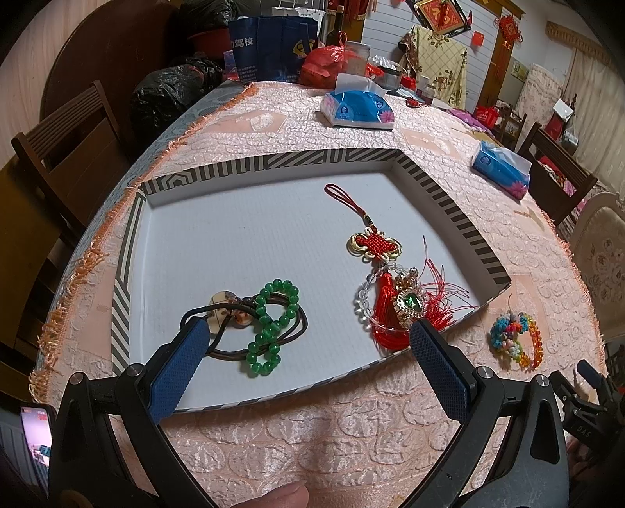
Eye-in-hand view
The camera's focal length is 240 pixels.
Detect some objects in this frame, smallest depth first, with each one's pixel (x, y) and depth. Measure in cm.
green bead bracelet: [271, 329]; 15.8 cm
white cardboard box lid: [157, 280]; 18.2 cm
clear bead bracelet: [363, 309]; 18.3 cm
blue tissue pack: [354, 108]; 39.1 cm
black plastic bag: [163, 95]; 49.5 cm
red plastic bag: [321, 68]; 55.3 cm
red plastic bag: [488, 117]; 207.5 cm

